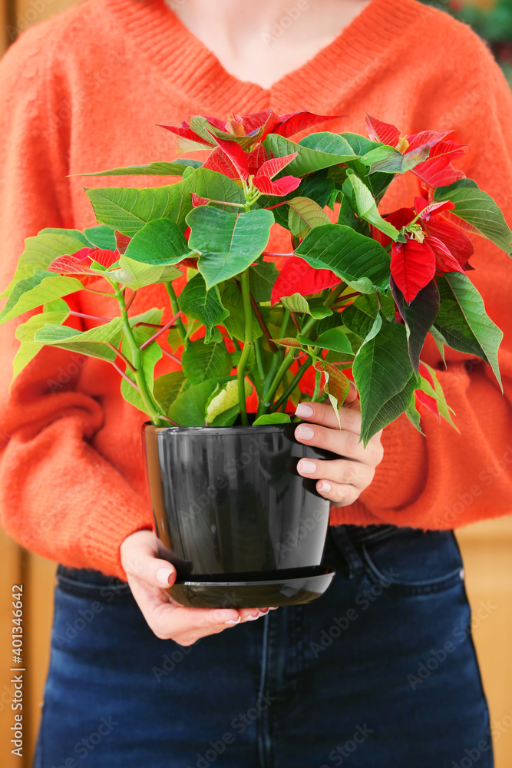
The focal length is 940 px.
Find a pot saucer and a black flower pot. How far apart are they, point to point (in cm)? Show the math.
Pot saucer: at (254, 591), depth ≈ 71.7 cm
Black flower pot: at (237, 514), depth ≈ 70.8 cm
Offset in the image plane ≈ 6.1 cm
Depth offset = 71.7 − 70.8 = 0.9 cm
Distance = √(offset in the image plane² + depth offset²) = √(6.1² + 0.9²) = 6.2 cm
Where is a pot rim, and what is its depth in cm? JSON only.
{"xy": [217, 429], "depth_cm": 68.8}
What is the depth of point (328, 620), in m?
1.012
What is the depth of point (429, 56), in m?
1.059
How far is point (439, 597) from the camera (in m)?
1.064
